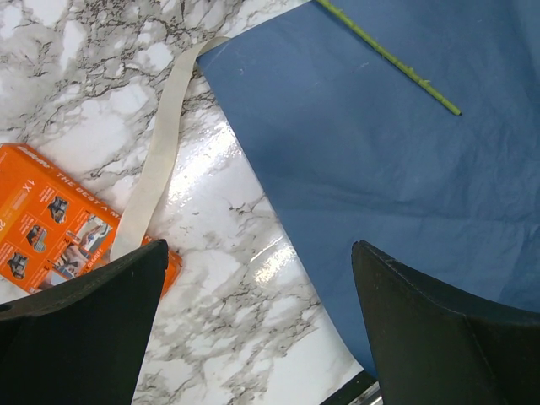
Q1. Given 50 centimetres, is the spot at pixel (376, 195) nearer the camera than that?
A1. yes

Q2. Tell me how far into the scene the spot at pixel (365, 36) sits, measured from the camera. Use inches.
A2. 11.1 inches

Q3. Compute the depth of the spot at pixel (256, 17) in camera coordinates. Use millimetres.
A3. 279 millimetres

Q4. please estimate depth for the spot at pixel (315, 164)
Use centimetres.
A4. 30.3 centimetres

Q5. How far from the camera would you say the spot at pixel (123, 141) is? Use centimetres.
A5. 29.3 centimetres

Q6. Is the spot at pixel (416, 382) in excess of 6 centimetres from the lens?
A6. yes

